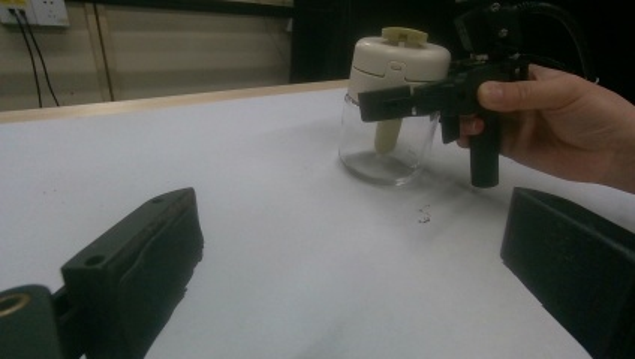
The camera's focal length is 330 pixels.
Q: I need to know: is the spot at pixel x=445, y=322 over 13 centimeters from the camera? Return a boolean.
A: true
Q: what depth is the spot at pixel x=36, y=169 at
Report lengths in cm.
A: 24.9 centimeters
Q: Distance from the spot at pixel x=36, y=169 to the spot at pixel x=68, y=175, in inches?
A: 1.0 inches
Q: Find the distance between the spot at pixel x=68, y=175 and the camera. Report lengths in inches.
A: 9.8 inches
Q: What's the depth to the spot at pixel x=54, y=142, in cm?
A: 28.6 centimeters
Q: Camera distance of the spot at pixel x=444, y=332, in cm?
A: 17.2 centimeters
